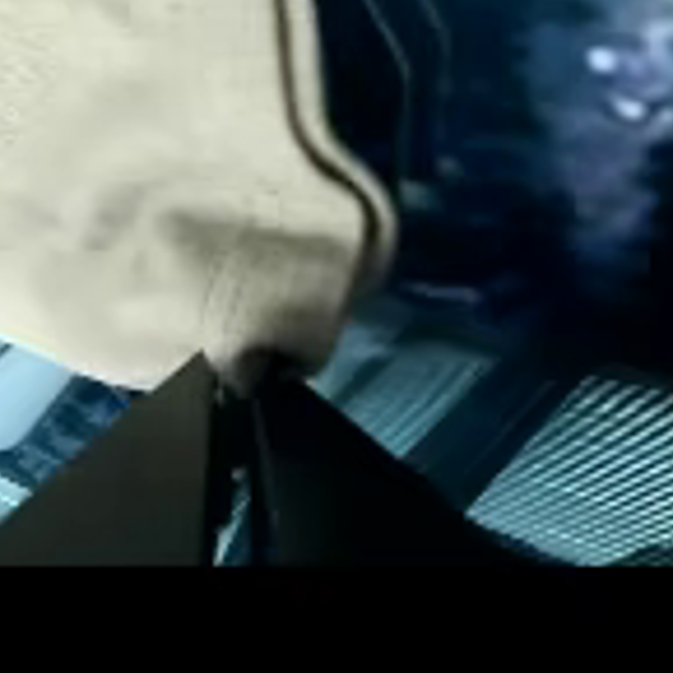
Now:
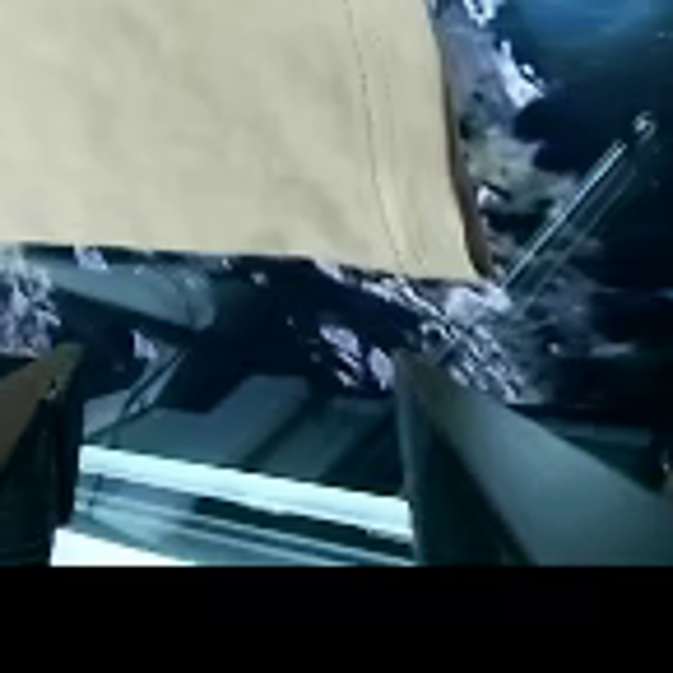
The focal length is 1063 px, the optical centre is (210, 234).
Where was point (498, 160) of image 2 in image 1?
moved
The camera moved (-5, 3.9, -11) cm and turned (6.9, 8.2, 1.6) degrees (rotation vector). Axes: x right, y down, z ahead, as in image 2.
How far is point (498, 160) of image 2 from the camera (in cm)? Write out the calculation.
In image 1: it moved, so can't triangulate
Depth: about 25.8 cm
